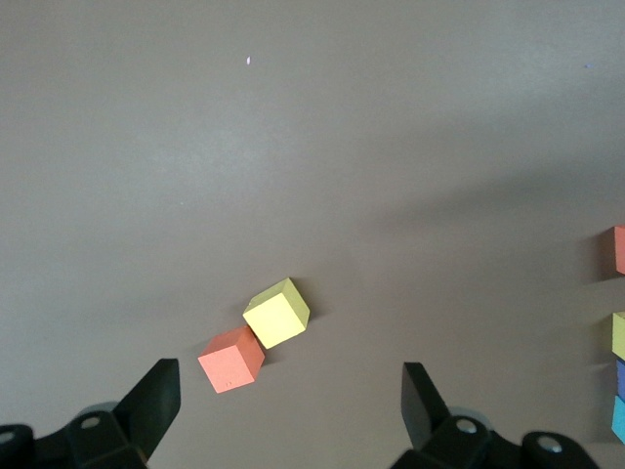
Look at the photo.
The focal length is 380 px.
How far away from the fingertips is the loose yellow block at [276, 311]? 0.326 m
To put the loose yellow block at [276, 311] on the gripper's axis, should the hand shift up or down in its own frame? down
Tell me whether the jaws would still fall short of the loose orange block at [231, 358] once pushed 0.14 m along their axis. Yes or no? yes
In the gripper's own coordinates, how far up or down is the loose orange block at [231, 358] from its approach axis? 0.128 m down
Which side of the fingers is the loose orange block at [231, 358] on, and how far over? 0.103 m to the left
